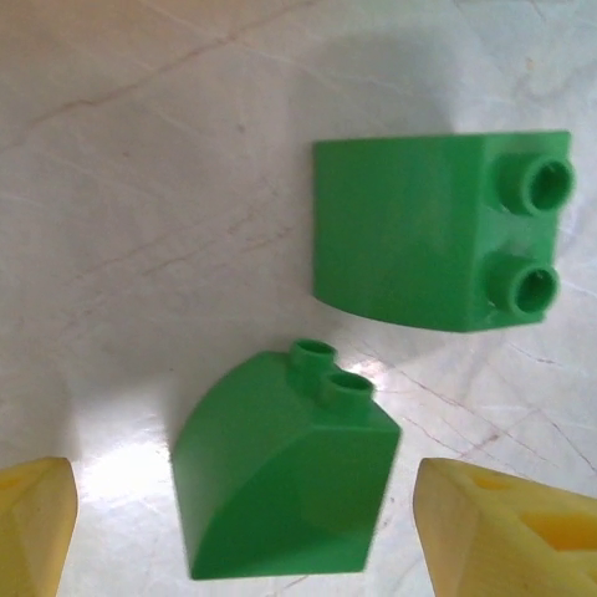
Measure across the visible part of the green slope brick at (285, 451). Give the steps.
Real size ≈ 4.1 cm
Endpoints: (281, 352), (291, 573)
Size in the image = √((291 − 281)² + (573 − 352)²) = 221 px
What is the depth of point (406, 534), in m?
0.13
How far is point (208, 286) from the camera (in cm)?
9.7
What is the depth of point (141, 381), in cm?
10.0
